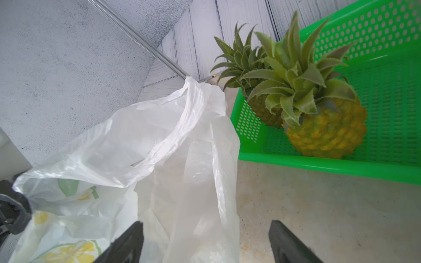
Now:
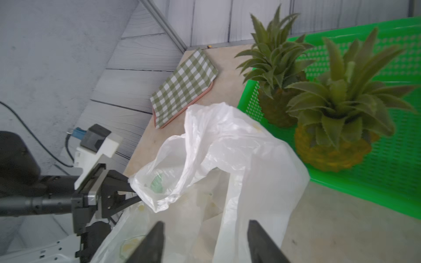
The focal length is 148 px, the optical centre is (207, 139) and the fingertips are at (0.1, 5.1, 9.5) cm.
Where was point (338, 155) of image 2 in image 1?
[320, 134]
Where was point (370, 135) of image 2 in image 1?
[335, 102]
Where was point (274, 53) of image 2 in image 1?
[236, 58]
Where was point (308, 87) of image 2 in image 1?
[257, 73]
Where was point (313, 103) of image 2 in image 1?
[267, 86]
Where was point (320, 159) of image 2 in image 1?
[311, 145]
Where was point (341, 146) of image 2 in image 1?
[315, 123]
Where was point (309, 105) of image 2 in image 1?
[263, 89]
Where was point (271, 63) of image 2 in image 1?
[242, 69]
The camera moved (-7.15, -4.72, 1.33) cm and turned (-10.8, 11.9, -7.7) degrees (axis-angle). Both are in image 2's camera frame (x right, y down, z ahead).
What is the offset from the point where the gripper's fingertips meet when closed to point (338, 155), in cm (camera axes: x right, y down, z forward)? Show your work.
Same point in image 1: (320, 134)
Lens distortion: small
Corrected for the turn = (320, 134) rotated by (10.8, -11.9, 7.7) degrees = (280, 120)
Parallax in x = 280 - 338 = -58 px
Pixels from centre = 280 - 207 = 73 px
Depth = (focal length · move right - pixels from centre · move ahead) / parallax = (148 · (-7.15) - 73 · 1.33) / (-58) = (-1058.2 - 97.09) / (-58) = -1155.29 / (-58) = 19.9 cm
Right of the camera ≈ 17.7 cm
Down from the camera ≈ 1.9 cm
Offset = (right, down, depth) - fingertips = (17.7, 1.9, 19.9) - (0.1, 5.1, 9.5) = (17.6, -3.2, 10.4) cm
If I closed now, would that point be between the fingertips? no
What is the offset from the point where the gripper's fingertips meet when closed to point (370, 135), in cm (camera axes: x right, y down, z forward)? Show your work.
Same point in image 1: (335, 102)
Lens distortion: small
Corrected for the turn = (335, 102) rotated by (10.8, -11.9, 7.7) degrees = (299, 93)
Parallax in x = 299 - 370 = -71 px
Pixels from centre = 299 - 207 = 92 px
Depth = (focal length · move right - pixels from centre · move ahead) / parallax = (148 · (-7.15) - 92 · 1.33) / (-71) = (-1058.2 - 122.36) / (-71) = -1180.56 / (-71) = 16.6 cm
Right of the camera = (x - centre x) · depth / focal length = (370 - 207) · 16.6 / 148 = 18.3 cm
Down from the camera = (y - centre y) · depth / focal length = (135 - 139) · 16.6 / 148 = -0.4 cm
Offset = (right, down, depth) - fingertips = (18.3, -0.4, 16.6) - (0.1, 5.1, 9.5) = (18.2, -5.5, 7.1) cm
If I closed now, would that point be between the fingertips? no
